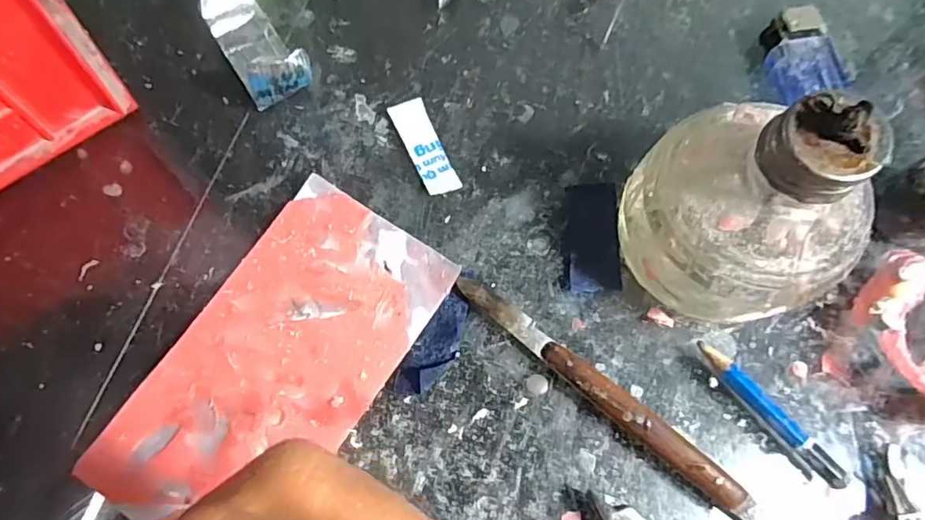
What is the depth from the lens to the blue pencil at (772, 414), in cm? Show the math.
Edges: (696, 342), (843, 488)
Physical span parallel to the image plane ≈ 7.7 cm
Span in pixels = √((843 − 696)² + (488 − 342)²) = 207 px
Focal length ≈ 540 px
Depth = focal length × physical span ÷ span in pixels = 540 × 7.7 ÷ 207 = 20.1 cm
